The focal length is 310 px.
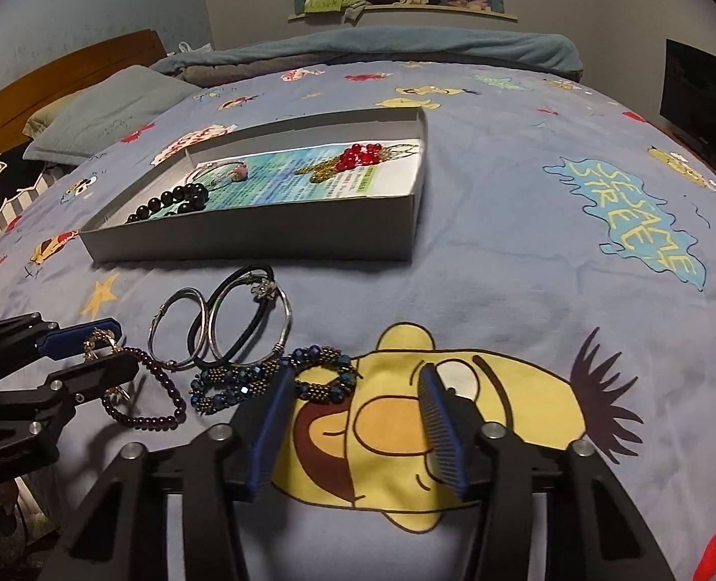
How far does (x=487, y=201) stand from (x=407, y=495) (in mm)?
178

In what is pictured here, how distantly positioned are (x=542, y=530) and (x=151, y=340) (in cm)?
21.2

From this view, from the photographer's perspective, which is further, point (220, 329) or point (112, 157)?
point (112, 157)

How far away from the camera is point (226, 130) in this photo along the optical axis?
448 millimetres

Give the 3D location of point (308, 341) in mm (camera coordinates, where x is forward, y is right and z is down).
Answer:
(137, -22, 23)

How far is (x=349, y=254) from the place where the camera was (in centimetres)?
15.5

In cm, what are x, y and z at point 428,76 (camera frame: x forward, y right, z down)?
(60.7, 17.1, -51.5)

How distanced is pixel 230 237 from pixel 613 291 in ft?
0.70

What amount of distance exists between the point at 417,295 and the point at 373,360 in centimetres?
3.6

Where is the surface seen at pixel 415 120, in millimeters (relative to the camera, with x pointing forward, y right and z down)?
(262, 55, -162)

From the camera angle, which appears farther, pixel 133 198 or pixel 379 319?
pixel 133 198

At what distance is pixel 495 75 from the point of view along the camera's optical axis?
0.63m

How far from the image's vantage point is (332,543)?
86 mm

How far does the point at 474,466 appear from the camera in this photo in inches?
2.57

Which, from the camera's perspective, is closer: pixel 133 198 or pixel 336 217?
pixel 336 217

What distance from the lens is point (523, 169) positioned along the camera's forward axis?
22.0 cm

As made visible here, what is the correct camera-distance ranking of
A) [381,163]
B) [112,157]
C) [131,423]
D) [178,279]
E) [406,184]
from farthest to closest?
1. [112,157]
2. [381,163]
3. [406,184]
4. [178,279]
5. [131,423]

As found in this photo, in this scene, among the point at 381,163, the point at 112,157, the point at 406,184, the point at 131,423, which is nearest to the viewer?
the point at 131,423

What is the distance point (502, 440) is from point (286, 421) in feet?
0.23

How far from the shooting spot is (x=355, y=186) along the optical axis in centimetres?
21.8

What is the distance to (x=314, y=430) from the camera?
111 mm

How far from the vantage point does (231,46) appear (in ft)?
5.64

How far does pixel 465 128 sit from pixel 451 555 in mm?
366
